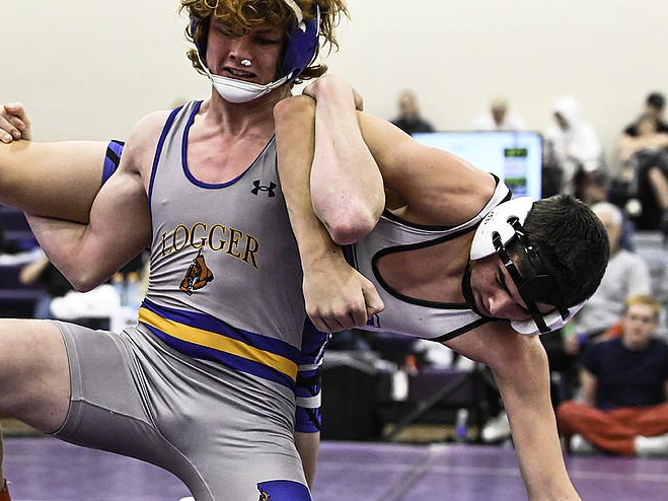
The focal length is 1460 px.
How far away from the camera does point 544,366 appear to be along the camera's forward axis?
2818 millimetres

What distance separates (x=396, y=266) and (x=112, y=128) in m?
11.8

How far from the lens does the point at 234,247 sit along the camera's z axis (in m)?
2.83

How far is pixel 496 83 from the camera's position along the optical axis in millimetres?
13983

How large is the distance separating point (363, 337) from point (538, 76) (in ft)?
15.7

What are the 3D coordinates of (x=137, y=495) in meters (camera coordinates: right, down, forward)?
(-0.75, 0.93, 5.52)

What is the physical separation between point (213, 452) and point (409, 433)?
719cm

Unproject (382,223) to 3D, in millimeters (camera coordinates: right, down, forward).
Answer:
(93, -51, 2827)

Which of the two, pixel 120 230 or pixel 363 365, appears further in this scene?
pixel 363 365

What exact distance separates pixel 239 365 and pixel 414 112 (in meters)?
10.5

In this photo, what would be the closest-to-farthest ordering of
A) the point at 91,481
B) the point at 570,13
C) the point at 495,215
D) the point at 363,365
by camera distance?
the point at 495,215, the point at 91,481, the point at 363,365, the point at 570,13

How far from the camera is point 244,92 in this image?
2823 millimetres

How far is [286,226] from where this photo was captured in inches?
112

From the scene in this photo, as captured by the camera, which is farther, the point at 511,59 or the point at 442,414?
the point at 511,59

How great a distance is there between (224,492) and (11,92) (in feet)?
40.0

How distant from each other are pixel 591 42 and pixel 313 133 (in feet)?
37.9

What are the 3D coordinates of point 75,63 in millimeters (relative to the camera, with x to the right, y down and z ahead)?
(-2558, -1855, 14411)

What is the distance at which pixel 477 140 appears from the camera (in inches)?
300

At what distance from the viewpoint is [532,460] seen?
275cm

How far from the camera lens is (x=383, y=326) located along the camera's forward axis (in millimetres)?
2939

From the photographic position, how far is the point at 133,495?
552 cm

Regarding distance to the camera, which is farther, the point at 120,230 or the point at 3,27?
the point at 3,27

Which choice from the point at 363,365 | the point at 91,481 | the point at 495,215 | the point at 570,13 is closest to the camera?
the point at 495,215
